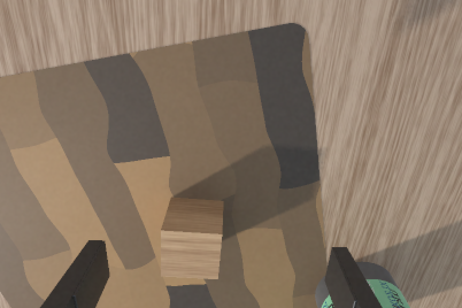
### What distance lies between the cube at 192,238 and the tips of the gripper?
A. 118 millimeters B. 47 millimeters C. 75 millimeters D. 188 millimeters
B

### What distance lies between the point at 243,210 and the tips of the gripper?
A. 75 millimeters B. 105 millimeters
A

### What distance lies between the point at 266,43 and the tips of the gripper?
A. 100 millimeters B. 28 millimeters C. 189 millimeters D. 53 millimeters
A

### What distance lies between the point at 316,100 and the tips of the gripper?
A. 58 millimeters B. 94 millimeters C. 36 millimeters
B

